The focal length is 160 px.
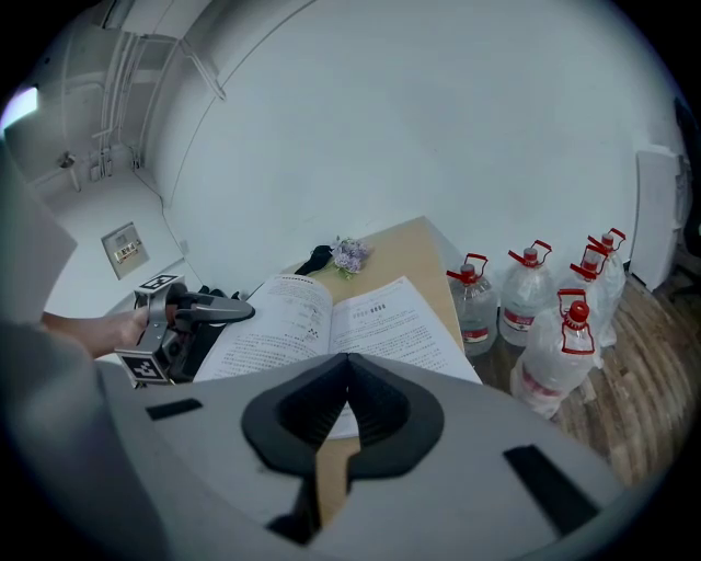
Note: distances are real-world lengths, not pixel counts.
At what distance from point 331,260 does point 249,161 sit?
818 mm

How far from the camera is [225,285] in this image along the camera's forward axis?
62.68 inches

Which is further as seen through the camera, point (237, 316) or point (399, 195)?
point (399, 195)

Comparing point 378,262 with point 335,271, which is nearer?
point 378,262

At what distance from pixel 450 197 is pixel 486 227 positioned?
8.84 inches

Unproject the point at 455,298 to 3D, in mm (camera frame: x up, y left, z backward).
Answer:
(-103, -457, -646)

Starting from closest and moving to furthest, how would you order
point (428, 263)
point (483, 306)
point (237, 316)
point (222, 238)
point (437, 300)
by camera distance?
point (237, 316)
point (437, 300)
point (428, 263)
point (483, 306)
point (222, 238)

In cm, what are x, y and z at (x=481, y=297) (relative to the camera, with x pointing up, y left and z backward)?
(-9.4, -54.7, -58.0)

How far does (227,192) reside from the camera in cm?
96.5

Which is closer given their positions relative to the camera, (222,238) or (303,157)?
(303,157)

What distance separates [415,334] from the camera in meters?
0.209

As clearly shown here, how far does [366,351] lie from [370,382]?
0.149 meters

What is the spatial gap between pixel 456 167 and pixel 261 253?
1301 millimetres

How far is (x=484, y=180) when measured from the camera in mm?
526

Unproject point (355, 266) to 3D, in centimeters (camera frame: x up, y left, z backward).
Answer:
(2.4, -1.7, -49.0)

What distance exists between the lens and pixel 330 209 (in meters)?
0.832

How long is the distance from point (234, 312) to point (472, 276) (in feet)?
2.566

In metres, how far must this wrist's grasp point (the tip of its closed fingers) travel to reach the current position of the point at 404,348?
0.126

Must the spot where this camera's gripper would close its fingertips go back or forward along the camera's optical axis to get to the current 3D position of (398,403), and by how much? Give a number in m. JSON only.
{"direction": "back", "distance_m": 0.046}

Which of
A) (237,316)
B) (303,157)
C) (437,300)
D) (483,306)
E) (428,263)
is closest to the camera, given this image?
(237,316)

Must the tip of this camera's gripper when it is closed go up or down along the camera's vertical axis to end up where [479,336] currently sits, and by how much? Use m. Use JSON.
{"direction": "down", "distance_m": 0.240}

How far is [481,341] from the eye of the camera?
0.652m

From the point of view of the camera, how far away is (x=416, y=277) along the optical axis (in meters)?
0.336

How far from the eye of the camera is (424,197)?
66.0 centimetres

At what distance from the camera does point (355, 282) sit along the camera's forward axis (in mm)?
451

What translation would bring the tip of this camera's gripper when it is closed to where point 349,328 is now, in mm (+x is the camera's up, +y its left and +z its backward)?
(-38, -7, -169)

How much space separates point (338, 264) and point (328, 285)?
3.31 inches
